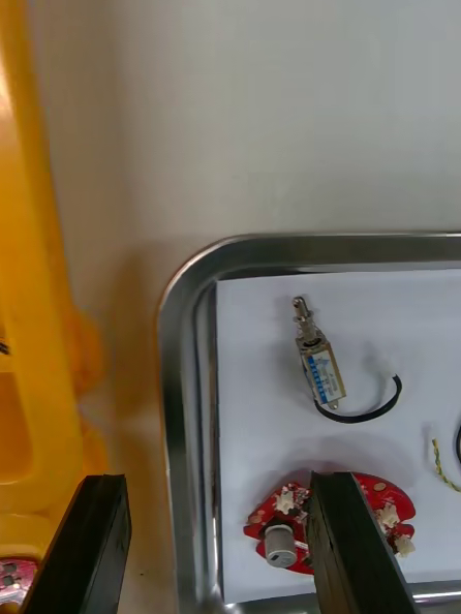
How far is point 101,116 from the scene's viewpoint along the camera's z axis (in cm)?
16.0

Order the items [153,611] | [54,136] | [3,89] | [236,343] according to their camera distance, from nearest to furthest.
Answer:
[3,89] < [54,136] < [236,343] < [153,611]

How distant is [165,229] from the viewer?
17.7cm

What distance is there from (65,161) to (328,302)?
5.16 inches

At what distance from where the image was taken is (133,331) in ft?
0.63

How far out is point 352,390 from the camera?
0.692 feet

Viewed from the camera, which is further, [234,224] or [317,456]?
[317,456]

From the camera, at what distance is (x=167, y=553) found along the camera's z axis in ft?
0.80

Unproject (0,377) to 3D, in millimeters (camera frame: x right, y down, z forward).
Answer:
(-110, 34, 192)

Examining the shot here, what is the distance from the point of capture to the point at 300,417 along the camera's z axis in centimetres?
21.4

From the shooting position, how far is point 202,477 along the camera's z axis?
21.3cm

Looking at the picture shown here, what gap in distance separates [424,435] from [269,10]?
0.719 ft

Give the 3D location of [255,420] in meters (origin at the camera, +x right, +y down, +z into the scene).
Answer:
(0.013, 0.058, 0.212)

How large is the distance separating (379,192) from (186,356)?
0.363 feet

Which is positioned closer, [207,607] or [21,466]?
[21,466]

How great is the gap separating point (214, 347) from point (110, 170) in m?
0.09

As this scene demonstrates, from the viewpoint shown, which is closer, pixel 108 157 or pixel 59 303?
pixel 59 303

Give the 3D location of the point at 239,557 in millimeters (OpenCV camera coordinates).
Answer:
(5, 150, 245)

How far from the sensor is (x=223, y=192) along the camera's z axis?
174 mm

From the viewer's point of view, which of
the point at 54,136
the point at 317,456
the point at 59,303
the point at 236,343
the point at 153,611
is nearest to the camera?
the point at 59,303

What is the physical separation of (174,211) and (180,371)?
0.225 ft

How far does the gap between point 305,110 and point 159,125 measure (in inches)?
2.37

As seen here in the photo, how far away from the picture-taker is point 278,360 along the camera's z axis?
7.89 inches
